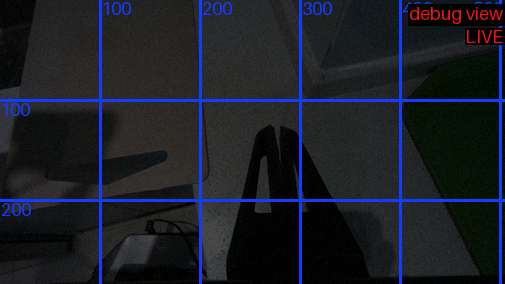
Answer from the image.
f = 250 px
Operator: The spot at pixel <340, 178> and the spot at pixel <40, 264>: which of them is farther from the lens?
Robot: spot at pixel <40, 264>
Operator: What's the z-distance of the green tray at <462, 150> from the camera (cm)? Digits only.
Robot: 34.9
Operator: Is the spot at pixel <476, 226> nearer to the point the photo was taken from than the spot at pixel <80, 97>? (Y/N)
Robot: Y
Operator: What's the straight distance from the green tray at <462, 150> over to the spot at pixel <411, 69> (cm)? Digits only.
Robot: 13.2
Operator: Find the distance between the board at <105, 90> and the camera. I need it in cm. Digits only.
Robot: 38.2
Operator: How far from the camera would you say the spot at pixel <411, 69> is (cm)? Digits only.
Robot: 35.5
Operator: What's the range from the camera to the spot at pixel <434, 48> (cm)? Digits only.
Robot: 34.5
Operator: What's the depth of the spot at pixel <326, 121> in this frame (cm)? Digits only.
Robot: 36.6
